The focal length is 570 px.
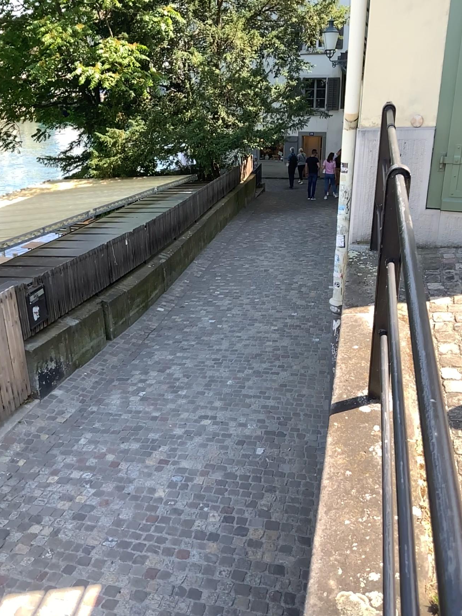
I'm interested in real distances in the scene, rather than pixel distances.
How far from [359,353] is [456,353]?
0.43m

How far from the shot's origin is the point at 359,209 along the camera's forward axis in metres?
3.89

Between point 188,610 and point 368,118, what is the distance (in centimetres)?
326

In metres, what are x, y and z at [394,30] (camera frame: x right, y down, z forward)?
(1.01, -1.71, 3.50)

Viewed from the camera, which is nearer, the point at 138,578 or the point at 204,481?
the point at 138,578

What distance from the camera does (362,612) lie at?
151 centimetres

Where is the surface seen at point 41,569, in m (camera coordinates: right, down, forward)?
(-1.22, 1.70, 3.69)

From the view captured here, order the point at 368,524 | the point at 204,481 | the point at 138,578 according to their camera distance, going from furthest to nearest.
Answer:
the point at 204,481
the point at 138,578
the point at 368,524

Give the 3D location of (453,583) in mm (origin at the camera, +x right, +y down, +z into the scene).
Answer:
(584, 722, 1504)

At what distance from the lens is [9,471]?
4.85 meters

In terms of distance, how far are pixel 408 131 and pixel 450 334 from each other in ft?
5.01

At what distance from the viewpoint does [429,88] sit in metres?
3.54

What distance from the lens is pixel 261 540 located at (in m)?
3.93

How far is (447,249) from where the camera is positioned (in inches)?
145

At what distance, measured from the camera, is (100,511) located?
426 centimetres

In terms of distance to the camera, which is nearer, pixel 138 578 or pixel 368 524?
pixel 368 524

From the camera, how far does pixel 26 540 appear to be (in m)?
3.96

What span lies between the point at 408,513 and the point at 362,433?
3.66 feet

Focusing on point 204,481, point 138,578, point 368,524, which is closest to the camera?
point 368,524

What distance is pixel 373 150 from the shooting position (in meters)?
3.76

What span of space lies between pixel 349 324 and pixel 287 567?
1.80 m

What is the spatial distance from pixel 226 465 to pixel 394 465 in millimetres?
3792
